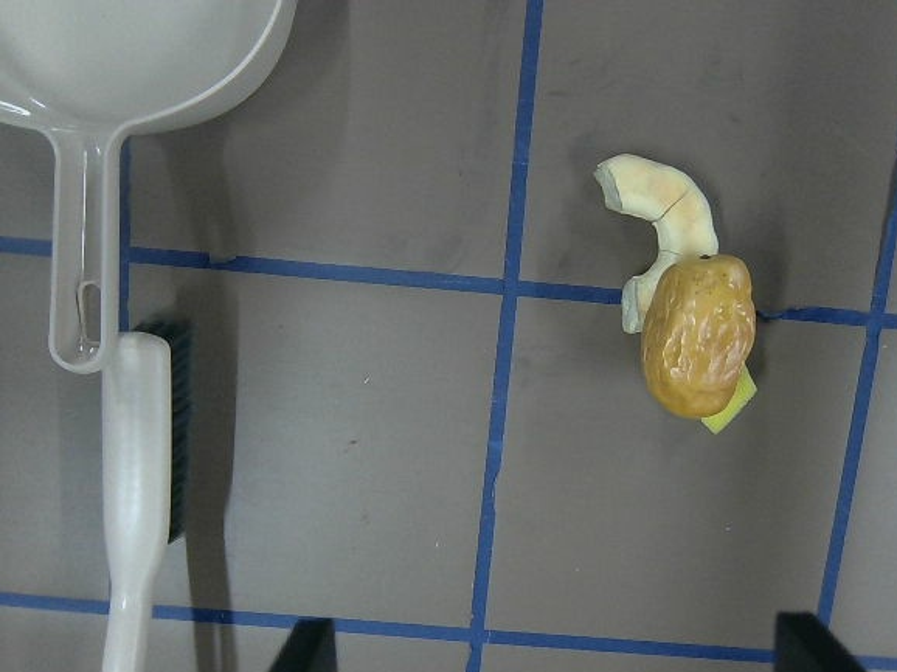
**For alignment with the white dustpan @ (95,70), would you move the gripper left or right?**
left

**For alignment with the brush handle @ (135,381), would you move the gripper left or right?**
left

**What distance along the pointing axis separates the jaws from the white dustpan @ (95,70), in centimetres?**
28.6 centimetres

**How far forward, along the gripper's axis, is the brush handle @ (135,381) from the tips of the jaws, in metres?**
0.241 metres

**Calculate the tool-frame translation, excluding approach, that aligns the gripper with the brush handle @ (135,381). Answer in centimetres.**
left: 21.6 centimetres / up: 2.9 centimetres

